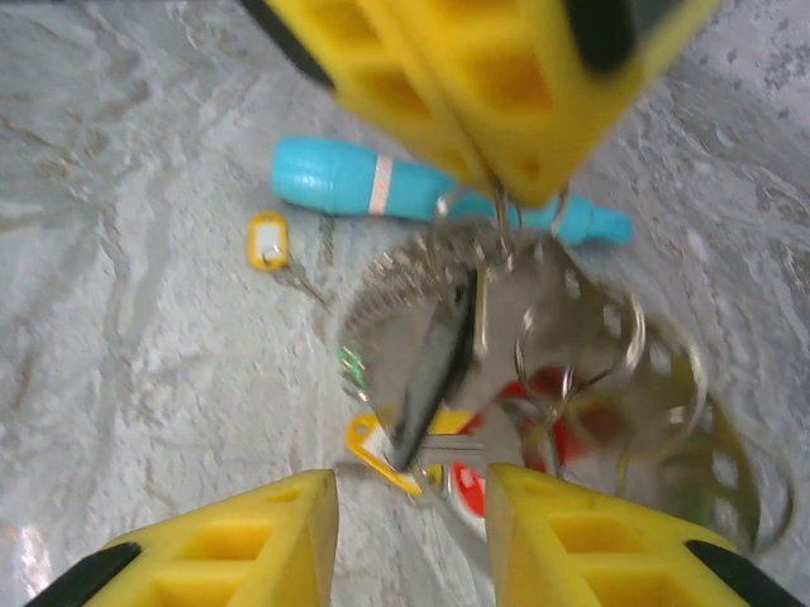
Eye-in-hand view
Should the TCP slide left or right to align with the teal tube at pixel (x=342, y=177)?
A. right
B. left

B.

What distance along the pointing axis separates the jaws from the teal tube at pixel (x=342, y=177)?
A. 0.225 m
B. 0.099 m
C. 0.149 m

A.

